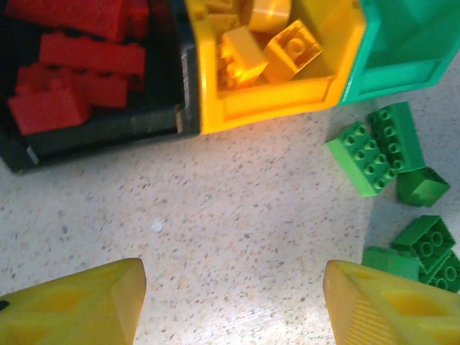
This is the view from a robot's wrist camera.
Question: The yellow bin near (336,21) sits on which side of the fingers, left or right? Reply in plain English.
Answer: Looks like right.

Question: Fingertips: closer than 10 cm to the green brick near (355,150)? (Y/N)
Answer: N

Question: How far should the end effector advance along its axis to be level with the yellow bin? Reply in plain English.
Answer: The yellow bin: 16.7 cm.

